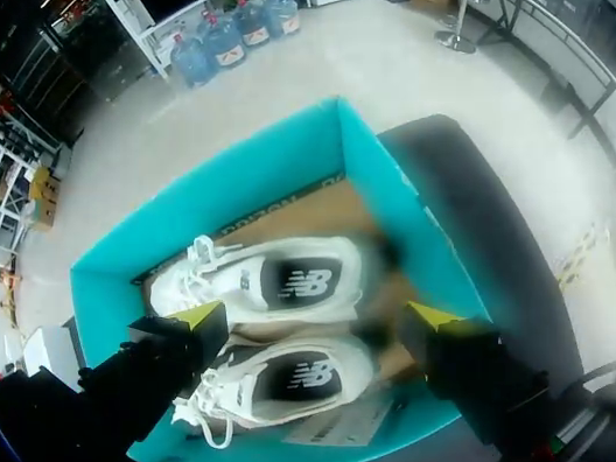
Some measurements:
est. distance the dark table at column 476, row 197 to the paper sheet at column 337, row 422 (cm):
35.3
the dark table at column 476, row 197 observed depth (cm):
30.0
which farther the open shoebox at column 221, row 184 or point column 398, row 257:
point column 398, row 257
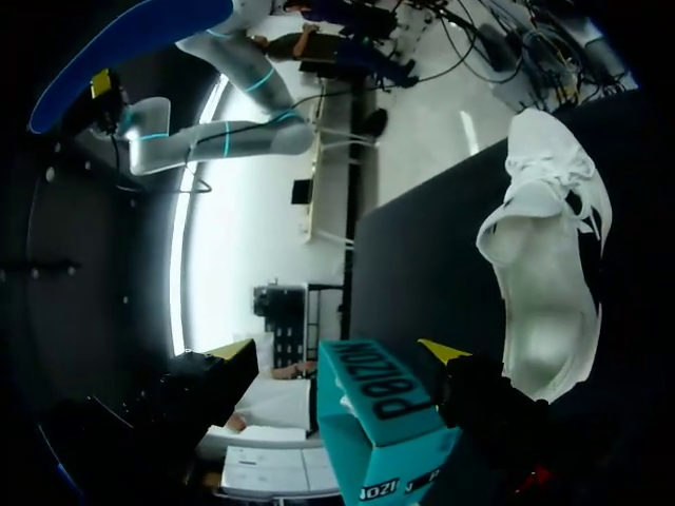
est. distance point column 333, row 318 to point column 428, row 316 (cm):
286.3
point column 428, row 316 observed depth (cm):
38.2
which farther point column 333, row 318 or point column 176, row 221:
point column 333, row 318
